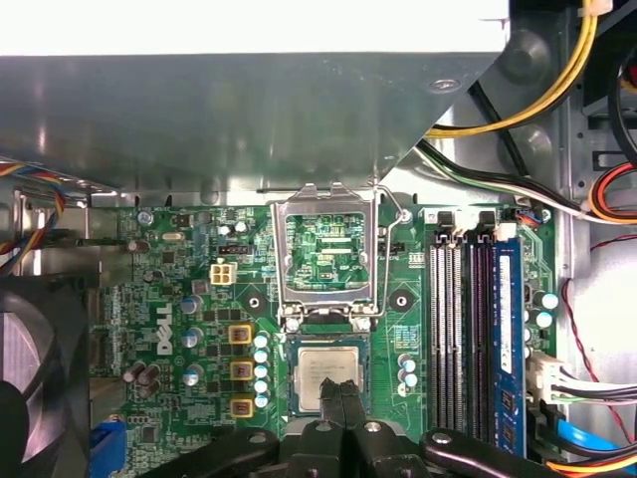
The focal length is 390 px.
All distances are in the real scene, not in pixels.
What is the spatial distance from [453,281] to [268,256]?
0.095 m

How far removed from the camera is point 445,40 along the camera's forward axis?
62mm

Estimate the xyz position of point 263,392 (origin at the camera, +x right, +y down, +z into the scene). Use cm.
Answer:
(-2.8, 7.6, 19.9)

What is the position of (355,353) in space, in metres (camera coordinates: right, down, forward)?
(0.019, 0.055, 0.198)

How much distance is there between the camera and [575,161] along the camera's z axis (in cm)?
21.0

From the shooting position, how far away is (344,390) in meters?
0.154

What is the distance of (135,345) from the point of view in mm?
203

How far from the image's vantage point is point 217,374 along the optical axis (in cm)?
20.3

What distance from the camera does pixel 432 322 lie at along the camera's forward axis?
0.651 ft

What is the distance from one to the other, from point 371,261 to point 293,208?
45mm

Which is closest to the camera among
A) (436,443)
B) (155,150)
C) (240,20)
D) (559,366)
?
(240,20)

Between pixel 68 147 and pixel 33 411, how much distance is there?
0.326ft

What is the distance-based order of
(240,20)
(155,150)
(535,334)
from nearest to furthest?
(240,20)
(155,150)
(535,334)

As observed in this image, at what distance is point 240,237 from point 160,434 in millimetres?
110

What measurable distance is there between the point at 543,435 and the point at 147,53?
0.210 m

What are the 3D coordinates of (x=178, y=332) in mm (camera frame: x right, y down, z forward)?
(-73, 46, 203)

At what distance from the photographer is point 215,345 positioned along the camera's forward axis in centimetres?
20.3

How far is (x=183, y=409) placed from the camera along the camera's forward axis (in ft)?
0.664

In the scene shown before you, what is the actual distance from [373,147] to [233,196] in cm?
10.8

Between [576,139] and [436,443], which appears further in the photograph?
[576,139]

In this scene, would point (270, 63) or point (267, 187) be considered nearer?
point (270, 63)

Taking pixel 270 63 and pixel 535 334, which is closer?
pixel 270 63

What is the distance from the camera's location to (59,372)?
148 millimetres
